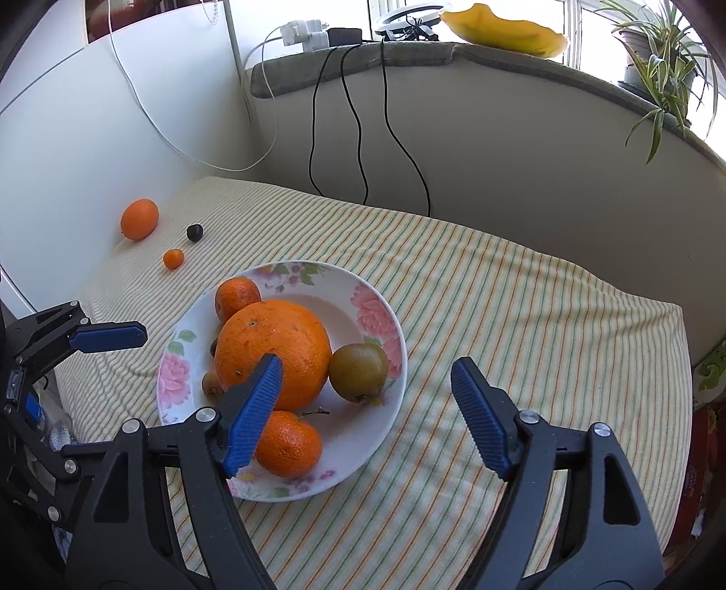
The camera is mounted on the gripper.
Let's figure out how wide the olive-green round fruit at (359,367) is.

3.1 centimetres

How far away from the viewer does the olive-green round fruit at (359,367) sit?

13.9 centimetres

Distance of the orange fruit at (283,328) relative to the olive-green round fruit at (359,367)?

4.4 centimetres

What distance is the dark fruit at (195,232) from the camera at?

31.5 centimetres

